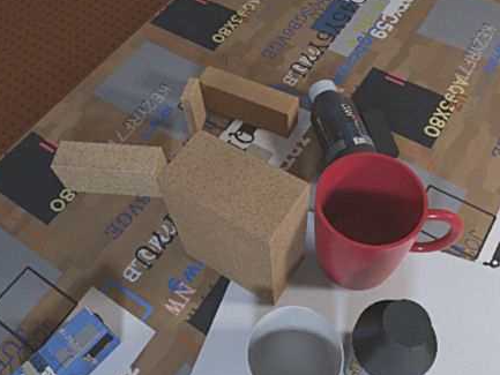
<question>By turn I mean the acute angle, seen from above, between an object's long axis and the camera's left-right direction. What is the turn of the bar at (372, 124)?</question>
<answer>Approximately 79°.</answer>
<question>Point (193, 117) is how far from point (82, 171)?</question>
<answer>Approximately 13 centimeters.</answer>
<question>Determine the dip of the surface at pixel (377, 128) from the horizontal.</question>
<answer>Approximately 0°.</answer>
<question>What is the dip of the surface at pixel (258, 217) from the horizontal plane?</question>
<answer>Approximately 0°.</answer>
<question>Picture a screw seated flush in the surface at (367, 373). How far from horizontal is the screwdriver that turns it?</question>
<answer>Approximately 1°.</answer>
